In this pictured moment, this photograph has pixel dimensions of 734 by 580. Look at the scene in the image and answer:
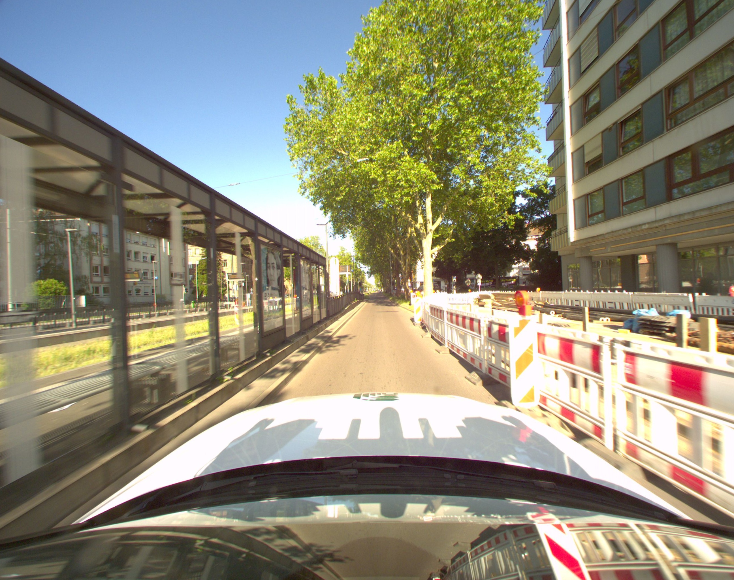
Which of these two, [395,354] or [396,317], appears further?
[396,317]

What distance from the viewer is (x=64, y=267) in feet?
135

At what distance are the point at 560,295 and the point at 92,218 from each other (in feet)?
64.0

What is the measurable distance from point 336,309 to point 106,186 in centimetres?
1245

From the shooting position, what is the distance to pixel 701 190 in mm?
10015

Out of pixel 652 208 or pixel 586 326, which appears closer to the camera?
pixel 586 326

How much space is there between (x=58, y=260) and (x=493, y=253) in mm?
62331

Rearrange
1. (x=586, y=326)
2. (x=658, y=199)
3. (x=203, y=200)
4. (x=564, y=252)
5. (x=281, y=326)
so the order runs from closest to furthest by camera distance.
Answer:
(x=203, y=200), (x=281, y=326), (x=586, y=326), (x=658, y=199), (x=564, y=252)

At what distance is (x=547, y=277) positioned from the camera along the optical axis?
123ft

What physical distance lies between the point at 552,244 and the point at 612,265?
4034 millimetres

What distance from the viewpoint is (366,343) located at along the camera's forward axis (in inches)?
312

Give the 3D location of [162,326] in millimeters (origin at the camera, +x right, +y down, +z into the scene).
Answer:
(-5970, 1085, 7827)

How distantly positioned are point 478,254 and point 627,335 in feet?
95.3

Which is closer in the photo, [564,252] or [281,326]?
[281,326]

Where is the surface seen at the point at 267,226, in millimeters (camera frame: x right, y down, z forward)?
(-2199, -1288, 5785)

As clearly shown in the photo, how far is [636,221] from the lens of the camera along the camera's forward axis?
40.8ft

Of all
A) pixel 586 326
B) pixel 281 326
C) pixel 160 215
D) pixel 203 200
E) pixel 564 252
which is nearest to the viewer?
pixel 203 200

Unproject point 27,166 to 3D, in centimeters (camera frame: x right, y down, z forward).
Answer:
(-225, -78, 179)

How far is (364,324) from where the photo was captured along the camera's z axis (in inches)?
483

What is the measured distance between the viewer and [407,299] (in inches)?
1095

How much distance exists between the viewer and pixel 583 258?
1593 centimetres

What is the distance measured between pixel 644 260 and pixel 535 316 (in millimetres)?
7235

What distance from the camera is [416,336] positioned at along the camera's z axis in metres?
8.97
